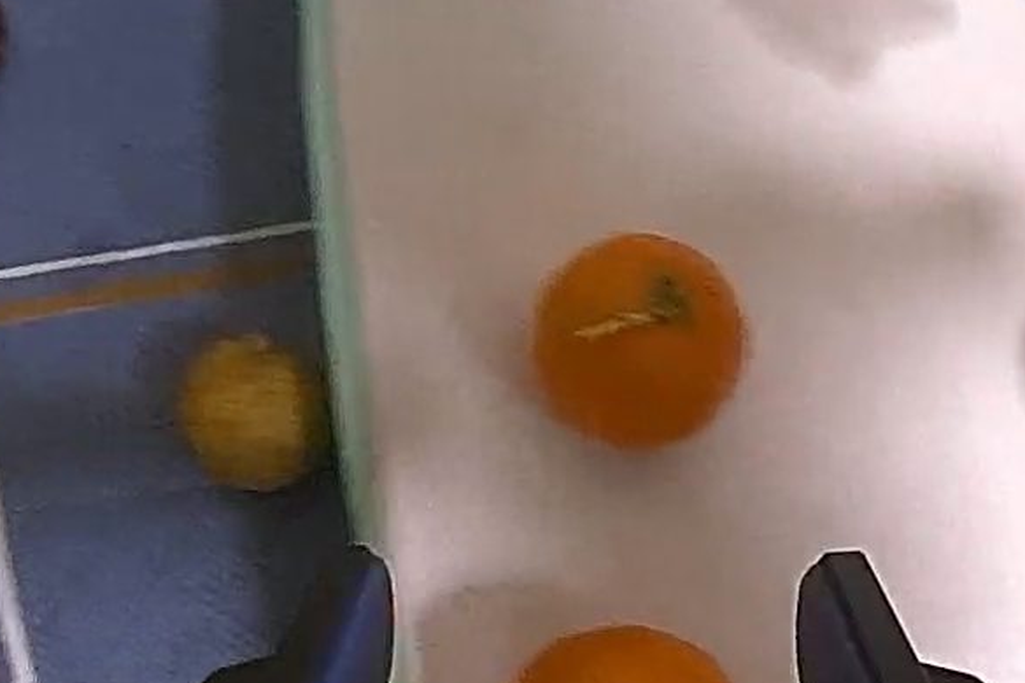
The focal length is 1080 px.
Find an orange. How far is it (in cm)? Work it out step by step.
Pixel: (638, 316)
Edges: (639, 233), (639, 449)
Span in the image = 449 − 233 = 216 px
True span ≈ 3.5 cm
Distance = focal length × true span / span in the image = 1080 × 3.5 / 216 = 17.5 cm
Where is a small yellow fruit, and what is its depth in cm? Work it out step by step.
Pixel: (249, 403)
Edges: (239, 337), (264, 491)
Span in the image = √((264 − 239)² + (491 − 337)²) = 156 px
True span ≈ 2.5 cm
Distance = focal length × true span / span in the image = 1080 × 2.5 / 156 = 17.3 cm
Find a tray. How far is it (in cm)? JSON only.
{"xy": [920, 63], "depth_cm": 23.2}
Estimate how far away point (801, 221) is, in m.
0.213
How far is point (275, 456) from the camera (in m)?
0.164
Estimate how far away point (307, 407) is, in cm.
16.6
